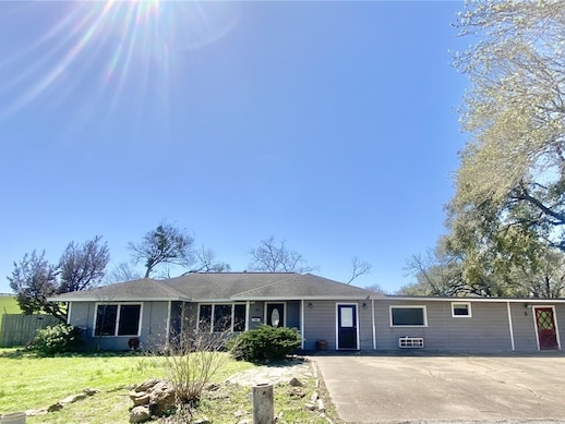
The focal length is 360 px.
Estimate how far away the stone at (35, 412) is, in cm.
577.0
